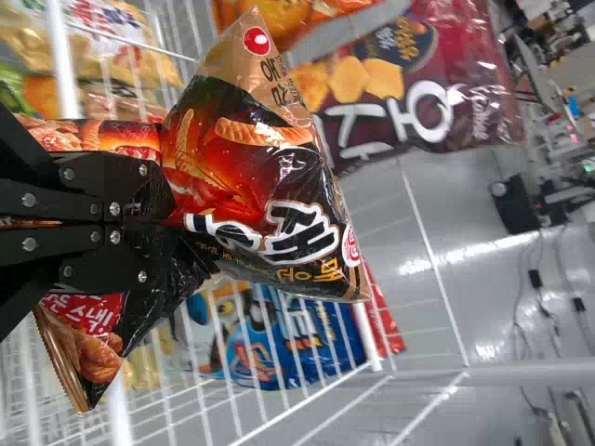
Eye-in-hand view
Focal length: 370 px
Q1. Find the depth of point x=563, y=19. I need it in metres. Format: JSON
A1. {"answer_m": 5.502}

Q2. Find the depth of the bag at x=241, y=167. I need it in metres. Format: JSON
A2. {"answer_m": 0.174}

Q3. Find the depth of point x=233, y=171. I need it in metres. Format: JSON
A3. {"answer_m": 0.175}

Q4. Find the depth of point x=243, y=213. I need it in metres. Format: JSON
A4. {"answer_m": 0.171}

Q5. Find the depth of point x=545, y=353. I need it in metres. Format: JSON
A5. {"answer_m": 3.344}

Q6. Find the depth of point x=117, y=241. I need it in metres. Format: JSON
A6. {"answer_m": 0.136}

